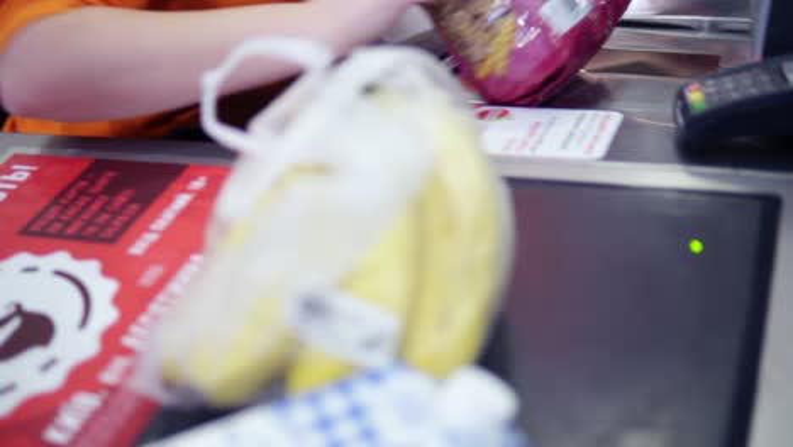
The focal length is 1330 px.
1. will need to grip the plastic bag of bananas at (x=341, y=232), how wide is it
199 millimeters
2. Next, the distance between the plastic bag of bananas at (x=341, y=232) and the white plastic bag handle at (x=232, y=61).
123 millimeters
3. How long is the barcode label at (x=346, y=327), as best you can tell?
65 millimeters
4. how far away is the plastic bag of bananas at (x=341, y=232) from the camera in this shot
731 millimeters
